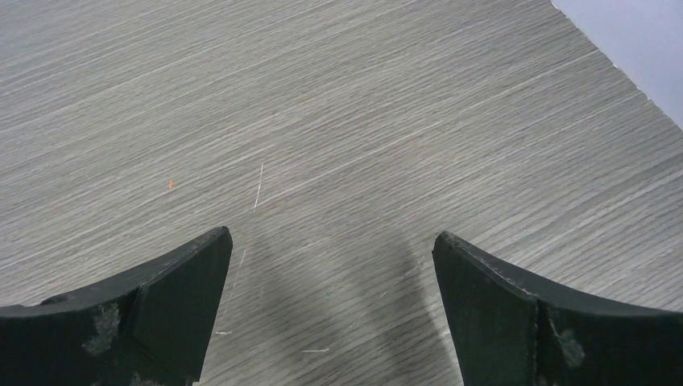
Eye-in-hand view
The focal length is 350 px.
camera range to point (226, 305) = 178 mm.
greater camera distance (point (280, 274), point (659, 359)) = Point (280, 274).
range to point (147, 31) = 259 mm.
distance between point (163, 272) and point (475, 93) = 204 mm.
camera-nearest of point (475, 93) and point (515, 272) = Point (515, 272).
3D distance between point (226, 305) and point (515, 272) = 139 mm.
viewer distance to point (163, 272) = 96 mm.
